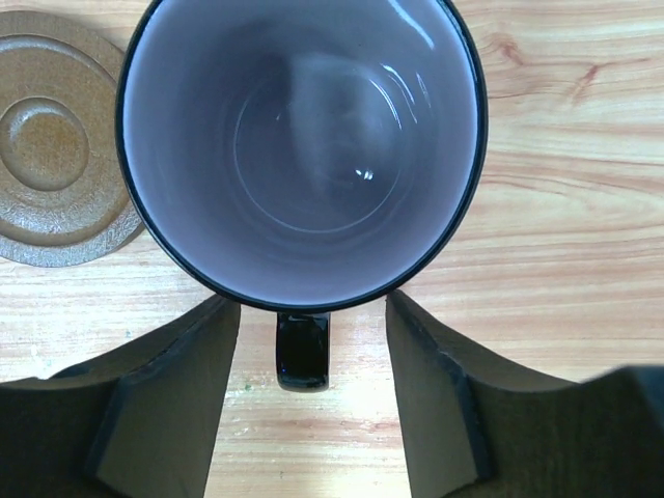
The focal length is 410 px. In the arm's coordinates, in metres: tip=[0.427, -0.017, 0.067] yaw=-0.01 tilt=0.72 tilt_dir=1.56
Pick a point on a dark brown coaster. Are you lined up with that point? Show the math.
Dark brown coaster: pixel (67, 213)
Going straight down, the gripper lands at: (311, 299)
Error right in the picture ≈ -0.113 m
Error up in the picture ≈ 0.030 m
Picture right, in the arm's axes = (cos(yaw), sin(yaw)) = (cos(-0.01), sin(-0.01)) = (1.000, -0.010)
Picture up, in the arm's axes = (-sin(yaw), cos(yaw)) = (0.010, 1.000)
Move = error right × picture right + error up × picture up = -0.113 × (1.000, -0.010) + 0.030 × (0.010, 1.000) = (-0.113, 0.031) m
New position = tip + move = (0.427, -0.017) + (-0.113, 0.031) = (0.314, 0.014) m
Length of the move = √((-0.113)² + 0.031²) = 0.117 m
Lined up (within 0.02 m)? 0.117 ≥ 0.02, so no
